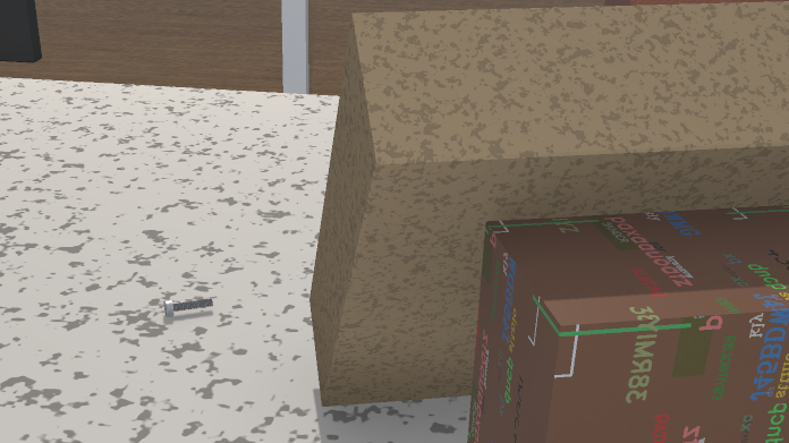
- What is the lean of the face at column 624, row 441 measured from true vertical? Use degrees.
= 0
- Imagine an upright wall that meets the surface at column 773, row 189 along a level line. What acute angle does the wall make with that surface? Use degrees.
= 35
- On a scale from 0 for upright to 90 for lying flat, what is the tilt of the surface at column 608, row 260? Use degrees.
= 90
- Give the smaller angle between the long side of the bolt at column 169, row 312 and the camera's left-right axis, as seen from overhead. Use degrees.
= 21
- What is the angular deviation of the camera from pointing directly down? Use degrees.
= 67
